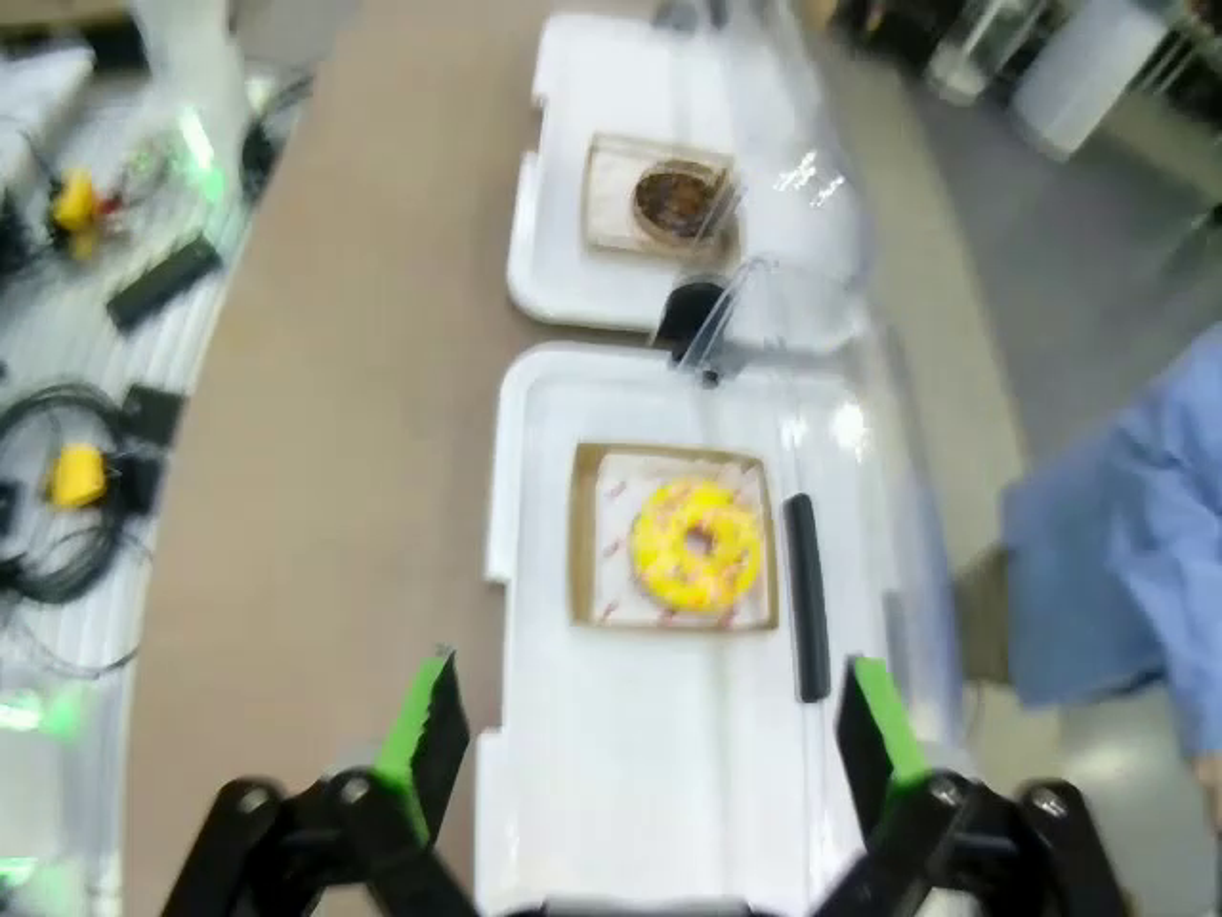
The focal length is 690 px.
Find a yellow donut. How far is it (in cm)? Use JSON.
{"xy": [701, 577], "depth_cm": 45.7}
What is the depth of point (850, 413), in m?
0.55
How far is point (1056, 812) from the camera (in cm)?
7.7
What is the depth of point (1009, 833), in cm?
8.0
